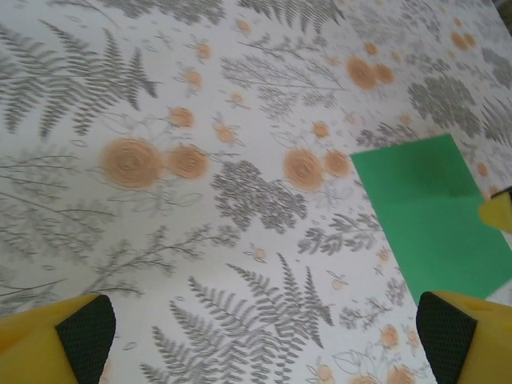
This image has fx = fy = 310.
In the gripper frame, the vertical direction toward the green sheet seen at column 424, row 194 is down.
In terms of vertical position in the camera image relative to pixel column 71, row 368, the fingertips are further up.
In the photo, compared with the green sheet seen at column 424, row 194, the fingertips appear lower.
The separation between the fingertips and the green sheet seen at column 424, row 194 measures 317 mm.
